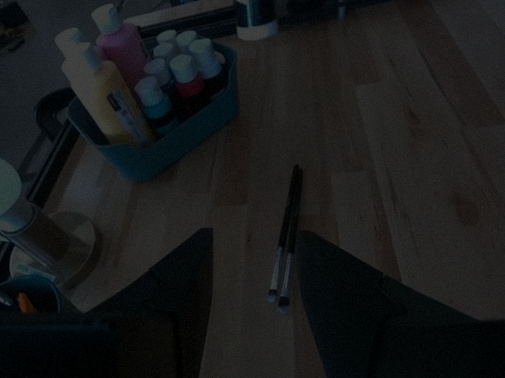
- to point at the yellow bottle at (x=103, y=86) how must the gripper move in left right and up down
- Roughly 13.0 centimetres to the left and 3.9 centimetres up.
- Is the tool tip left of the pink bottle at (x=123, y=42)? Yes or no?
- No
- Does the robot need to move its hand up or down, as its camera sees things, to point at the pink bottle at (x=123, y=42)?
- That's a move up.
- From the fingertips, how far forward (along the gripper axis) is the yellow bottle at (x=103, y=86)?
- Looks like 25.2 centimetres.
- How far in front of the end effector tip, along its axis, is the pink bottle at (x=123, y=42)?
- 31.4 centimetres forward.
